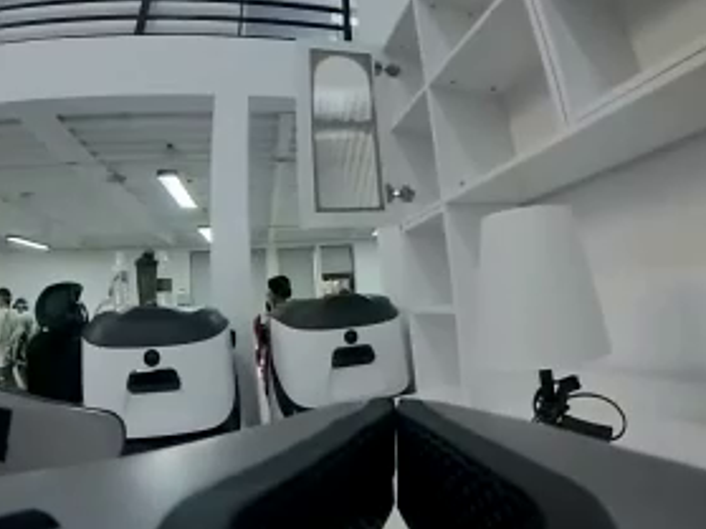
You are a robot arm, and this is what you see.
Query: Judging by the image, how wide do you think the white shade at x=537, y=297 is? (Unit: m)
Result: 0.128
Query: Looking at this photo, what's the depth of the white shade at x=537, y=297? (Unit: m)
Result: 0.390
